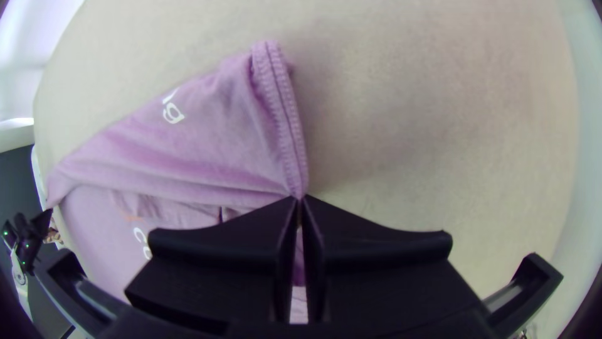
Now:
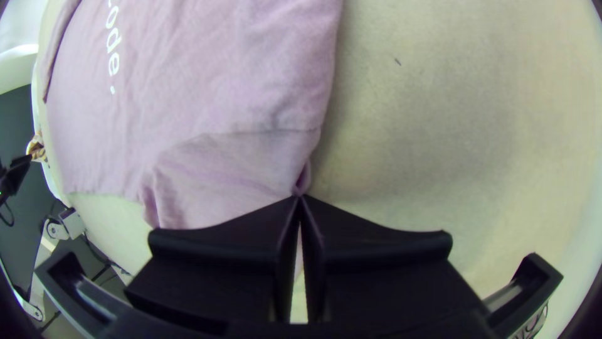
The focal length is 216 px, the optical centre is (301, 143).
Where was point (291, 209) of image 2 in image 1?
on the gripper
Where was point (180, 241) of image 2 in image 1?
on the gripper
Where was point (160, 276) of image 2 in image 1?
on the gripper
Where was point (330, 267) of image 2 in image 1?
on the gripper
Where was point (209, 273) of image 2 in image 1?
on the gripper
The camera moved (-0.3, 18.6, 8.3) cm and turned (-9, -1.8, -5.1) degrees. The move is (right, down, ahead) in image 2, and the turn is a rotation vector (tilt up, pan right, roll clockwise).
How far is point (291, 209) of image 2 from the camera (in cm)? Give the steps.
Same point in image 1: it moves with the camera, so can't triangulate
Depth: about 7.3 cm
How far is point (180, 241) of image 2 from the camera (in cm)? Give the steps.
Same point in image 1: it moves with the camera, so can't triangulate
Depth: about 3.8 cm
